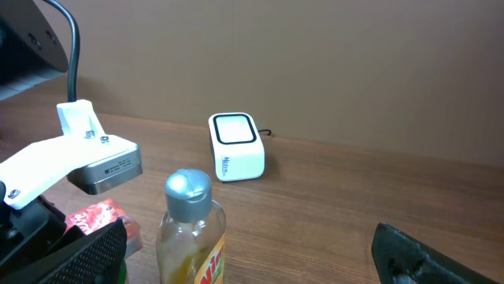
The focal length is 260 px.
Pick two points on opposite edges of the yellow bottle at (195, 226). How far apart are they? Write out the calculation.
Physical size: about 4.8 cm
Opposite edges: (160, 226), (225, 226)
Apparent size = 225 - 160 = 65 px
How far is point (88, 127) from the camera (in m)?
0.188
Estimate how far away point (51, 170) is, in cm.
14.8
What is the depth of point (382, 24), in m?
0.490
